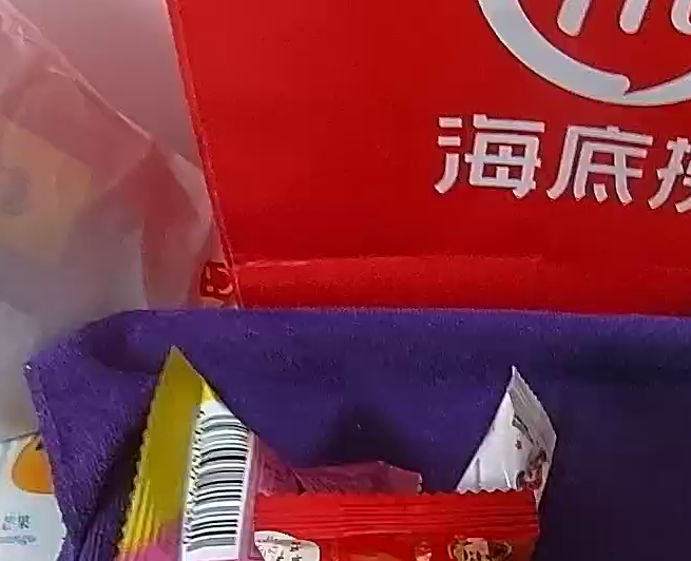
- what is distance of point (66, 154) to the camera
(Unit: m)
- Roughly 0.193 metres from the viewpoint.
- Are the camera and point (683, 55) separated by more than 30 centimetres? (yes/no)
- no
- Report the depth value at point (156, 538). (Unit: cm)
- Roughly 12.2 centimetres from the viewpoint.
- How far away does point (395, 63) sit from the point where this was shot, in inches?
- Depth: 6.4 inches.
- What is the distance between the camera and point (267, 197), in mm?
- Its depth is about 191 millimetres.
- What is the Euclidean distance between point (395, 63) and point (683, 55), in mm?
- It's about 75 millimetres.
